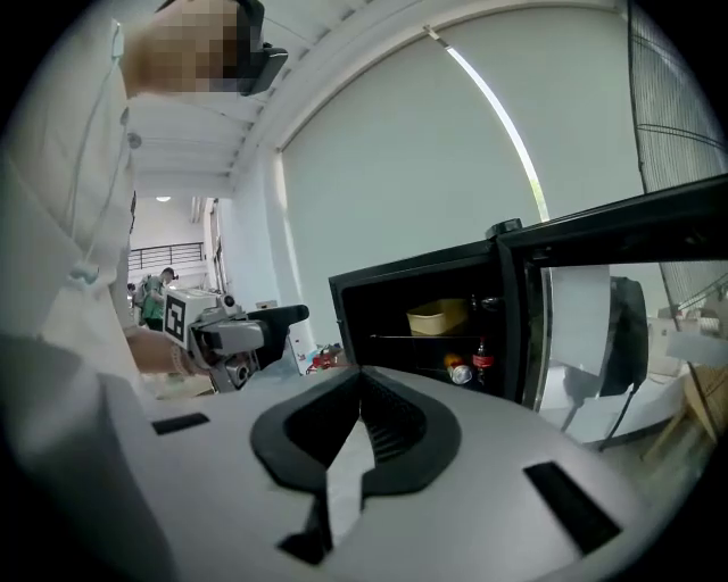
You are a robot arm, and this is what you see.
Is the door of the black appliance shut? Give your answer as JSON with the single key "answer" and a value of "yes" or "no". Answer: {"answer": "no"}
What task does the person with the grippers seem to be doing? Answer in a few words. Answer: Putting items in or taking them from a small fridge
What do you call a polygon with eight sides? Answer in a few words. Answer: An octagon
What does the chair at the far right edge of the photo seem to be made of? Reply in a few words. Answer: Wood
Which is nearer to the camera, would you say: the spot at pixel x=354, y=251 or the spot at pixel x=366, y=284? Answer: spot at pixel x=366, y=284
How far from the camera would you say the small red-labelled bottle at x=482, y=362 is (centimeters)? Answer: 37.6
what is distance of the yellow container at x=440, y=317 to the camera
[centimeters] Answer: 36.0
